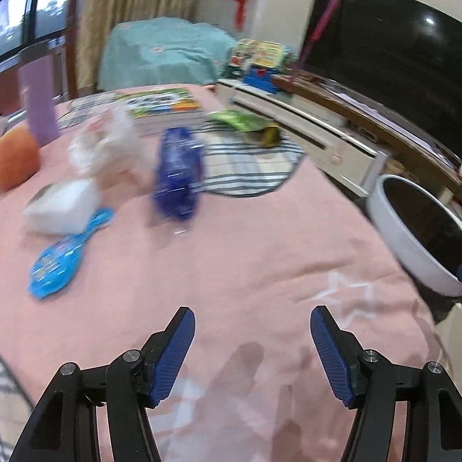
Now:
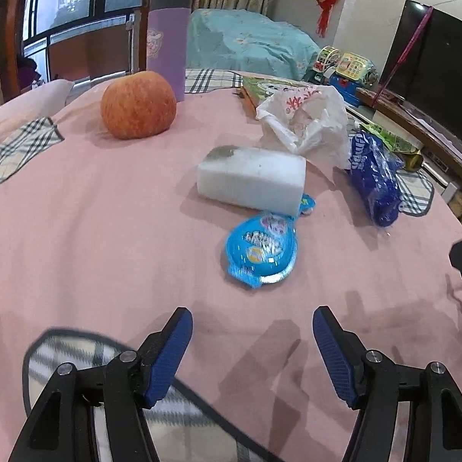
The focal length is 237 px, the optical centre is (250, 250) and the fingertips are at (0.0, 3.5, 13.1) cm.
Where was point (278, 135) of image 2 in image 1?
[74, 164]
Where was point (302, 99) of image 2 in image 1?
[98, 122]
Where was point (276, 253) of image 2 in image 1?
[53, 270]
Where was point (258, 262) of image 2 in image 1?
[41, 280]
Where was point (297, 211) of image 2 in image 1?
[85, 228]
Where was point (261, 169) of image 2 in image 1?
[51, 203]
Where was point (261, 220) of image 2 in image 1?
[54, 244]
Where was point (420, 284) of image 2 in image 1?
[219, 277]
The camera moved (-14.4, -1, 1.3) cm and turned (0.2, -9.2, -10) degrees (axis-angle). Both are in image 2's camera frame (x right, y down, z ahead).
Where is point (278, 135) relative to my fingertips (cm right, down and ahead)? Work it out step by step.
Same point in image 1: (74, 164)
Lens distortion: too large to triangulate
Depth by eye ≈ 17.8 cm
Right of the camera ≈ 2.4 cm
Down from the camera ≈ -9.5 cm
Offset = (right, down, depth) - fingertips = (2.4, -9.5, 17.8) - (0.0, 3.5, 13.1) = (2.4, -13.0, 4.7) cm
Would the fingertips close on that exact spot? no
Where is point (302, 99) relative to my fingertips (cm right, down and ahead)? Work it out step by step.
Same point in image 1: (98, 122)
Lens distortion: too large to triangulate
Depth by eye ≈ 17.9 cm
Right of the camera ≈ 4.7 cm
Down from the camera ≈ -13.8 cm
Offset = (right, down, depth) - fingertips = (4.7, -13.8, 17.9) - (0.0, 3.5, 13.1) = (4.7, -17.3, 4.8) cm
Would the fingertips close on that exact spot? no
